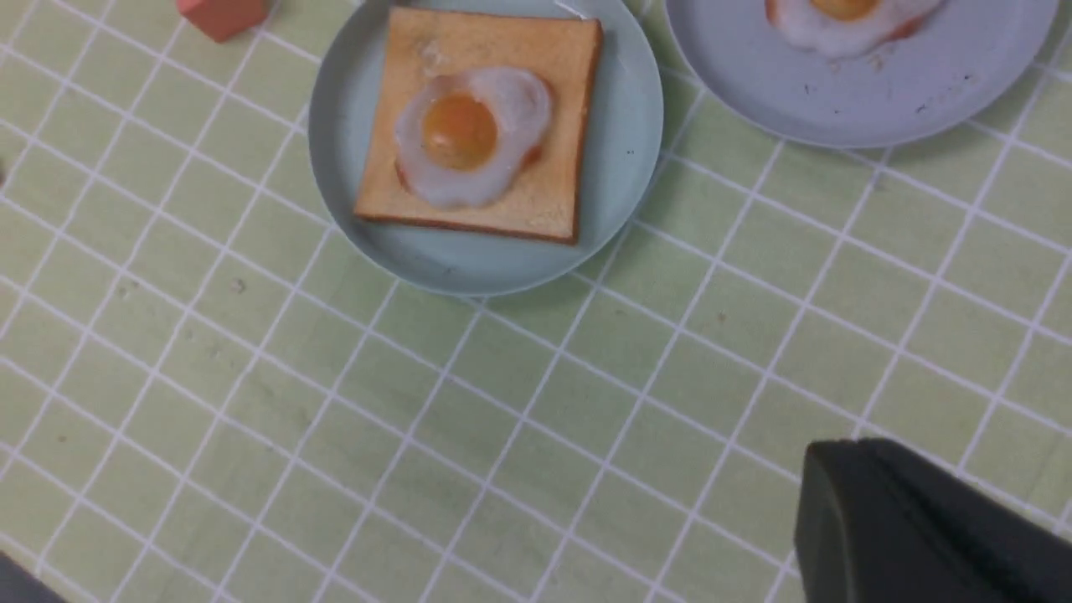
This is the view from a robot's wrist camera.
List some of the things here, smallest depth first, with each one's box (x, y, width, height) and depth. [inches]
- light purple plate: [665, 0, 395, 148]; 14.9 in
- bread slice: [355, 7, 248, 238]; 15.1 in
- fried egg: [394, 66, 159, 142]; 15.2 in
- light blue plate: [309, 0, 354, 296]; 15.6 in

